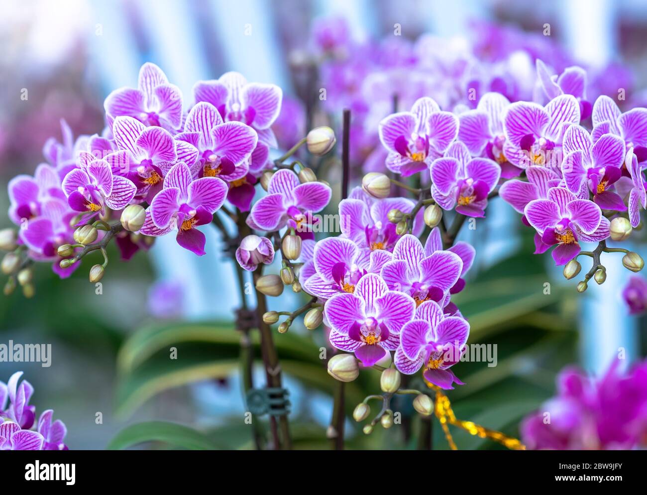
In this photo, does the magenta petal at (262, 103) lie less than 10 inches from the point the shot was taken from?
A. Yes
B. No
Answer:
B.
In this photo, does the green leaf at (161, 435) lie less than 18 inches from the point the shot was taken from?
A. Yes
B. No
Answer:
B.
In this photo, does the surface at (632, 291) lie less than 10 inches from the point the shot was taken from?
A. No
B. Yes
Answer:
A.
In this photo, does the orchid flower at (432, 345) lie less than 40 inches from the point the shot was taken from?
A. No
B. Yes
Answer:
B.
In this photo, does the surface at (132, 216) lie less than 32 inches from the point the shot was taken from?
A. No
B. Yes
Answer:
B.
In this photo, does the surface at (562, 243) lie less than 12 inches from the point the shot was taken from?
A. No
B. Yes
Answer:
A.
